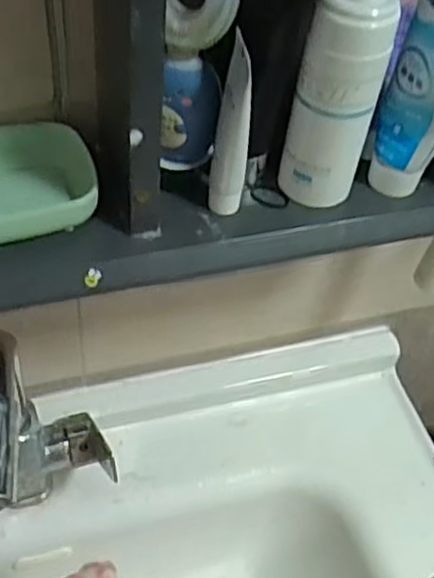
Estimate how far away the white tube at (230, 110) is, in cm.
40.3
